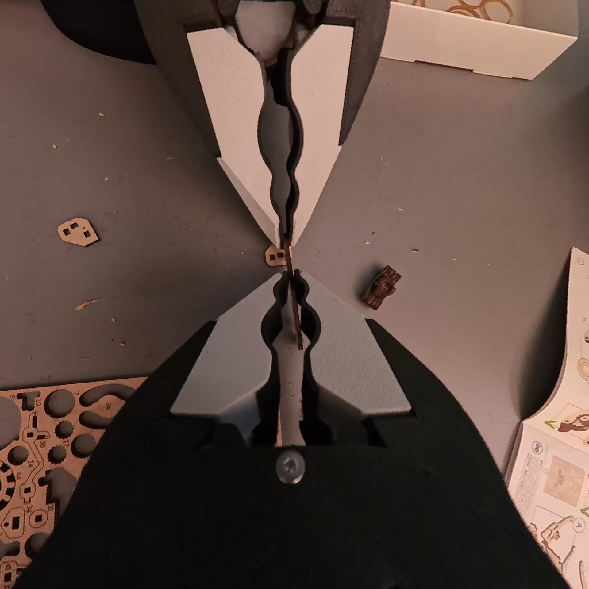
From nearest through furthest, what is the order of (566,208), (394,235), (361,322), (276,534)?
(276,534) < (361,322) < (394,235) < (566,208)

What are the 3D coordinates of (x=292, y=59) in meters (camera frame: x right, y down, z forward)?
(-0.001, -0.094, 0.099)

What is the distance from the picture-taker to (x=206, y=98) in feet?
0.332

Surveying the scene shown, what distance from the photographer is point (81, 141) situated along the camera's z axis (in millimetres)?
167

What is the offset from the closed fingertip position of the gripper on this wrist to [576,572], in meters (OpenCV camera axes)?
(0.199, 0.208, 0.020)

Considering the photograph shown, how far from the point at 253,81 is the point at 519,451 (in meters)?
0.277

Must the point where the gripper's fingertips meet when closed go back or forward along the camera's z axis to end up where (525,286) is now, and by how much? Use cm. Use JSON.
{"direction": "forward", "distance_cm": 4.3}

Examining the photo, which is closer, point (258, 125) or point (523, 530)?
point (523, 530)

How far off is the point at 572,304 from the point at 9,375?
0.387 meters

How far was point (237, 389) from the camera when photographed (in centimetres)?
7.0

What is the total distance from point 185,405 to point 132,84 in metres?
0.227

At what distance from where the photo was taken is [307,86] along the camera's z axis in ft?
0.346

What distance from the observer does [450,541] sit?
0.134ft

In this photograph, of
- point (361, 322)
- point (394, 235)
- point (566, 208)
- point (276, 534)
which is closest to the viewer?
point (276, 534)

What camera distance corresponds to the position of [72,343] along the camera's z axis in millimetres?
152

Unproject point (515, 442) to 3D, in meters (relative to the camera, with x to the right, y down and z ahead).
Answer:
(0.162, 0.108, 0.180)

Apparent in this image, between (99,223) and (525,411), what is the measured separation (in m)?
0.330

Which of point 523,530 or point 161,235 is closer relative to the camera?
point 523,530

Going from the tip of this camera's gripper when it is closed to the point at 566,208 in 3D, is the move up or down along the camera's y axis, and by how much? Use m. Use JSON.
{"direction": "up", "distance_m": 0.059}

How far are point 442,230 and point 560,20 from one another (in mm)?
194

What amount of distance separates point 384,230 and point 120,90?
21.3cm

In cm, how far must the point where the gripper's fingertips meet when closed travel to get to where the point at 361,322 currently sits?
6.9

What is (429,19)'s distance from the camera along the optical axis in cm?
17.7

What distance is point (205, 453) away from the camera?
2.06 inches

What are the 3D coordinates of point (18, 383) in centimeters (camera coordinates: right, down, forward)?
(-16.3, 5.3, 14.6)

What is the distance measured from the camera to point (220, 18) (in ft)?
0.304
